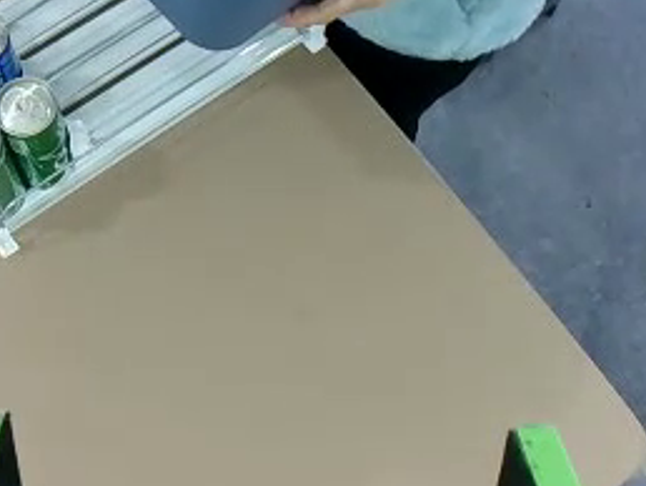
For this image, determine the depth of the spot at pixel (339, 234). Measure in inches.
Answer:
32.8in
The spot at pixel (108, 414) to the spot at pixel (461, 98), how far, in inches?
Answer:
52.4in
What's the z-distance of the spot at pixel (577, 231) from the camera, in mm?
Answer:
1869mm
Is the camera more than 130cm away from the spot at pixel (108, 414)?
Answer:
no
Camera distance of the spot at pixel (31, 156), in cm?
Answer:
70.8cm
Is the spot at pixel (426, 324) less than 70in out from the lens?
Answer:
yes
